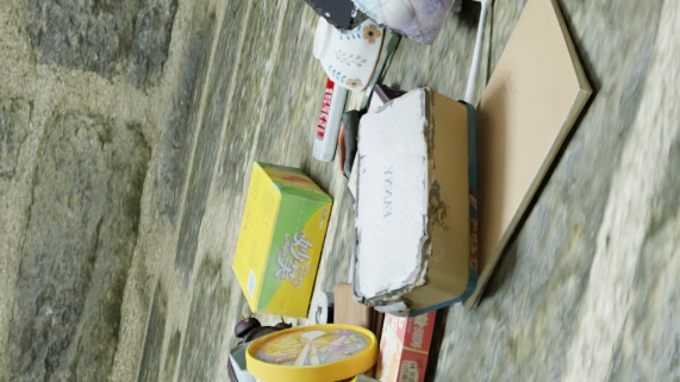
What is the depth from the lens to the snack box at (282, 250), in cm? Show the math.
Edges: (295, 168), (264, 314)
True size parallel to the image plane ≈ 19.2 cm
Apparent size = sqrt((295 - 264)^2 + (314 - 168)^2) = 149 px
Focal length ≈ 1090 px
Distance from the camera = focal length * true size / apparent size = 1090 * 19.2 / 149 = 140.5 cm
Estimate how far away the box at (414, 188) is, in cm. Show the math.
Edges: (415, 88), (414, 315)
True size parallel to the image plane ≈ 17.7 cm
Apparent size = sqrt((415 - 414)^2 + (315 - 88)^2) = 227 px
Distance from the camera = focal length * true size / apparent size = 1090 * 17.7 / 227 = 85.0 cm
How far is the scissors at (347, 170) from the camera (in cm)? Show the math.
Edges: (393, 89), (345, 280)
True size parallel to the image plane ≈ 20.7 cm
Apparent size = sqrt((393 - 345)^2 + (280 - 89)^2) = 197 px
Distance from the camera = focal length * true size / apparent size = 1090 * 20.7 / 197 = 114.5 cm
